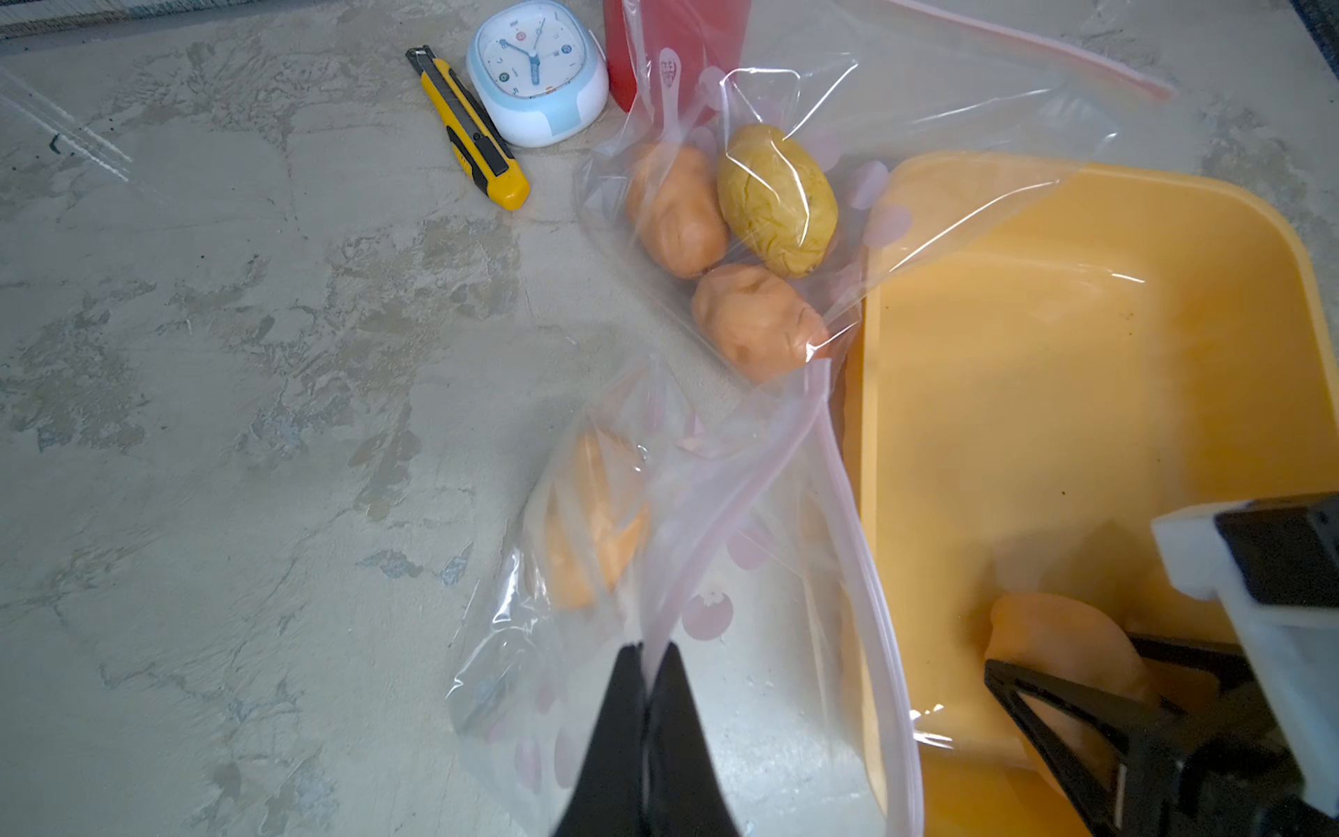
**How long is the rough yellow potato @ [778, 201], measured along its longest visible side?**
I make the rough yellow potato @ [778, 201] about 8.1 centimeters.

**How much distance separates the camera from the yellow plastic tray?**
About 32.4 centimeters.

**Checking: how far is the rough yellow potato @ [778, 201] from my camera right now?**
About 26.2 centimeters.

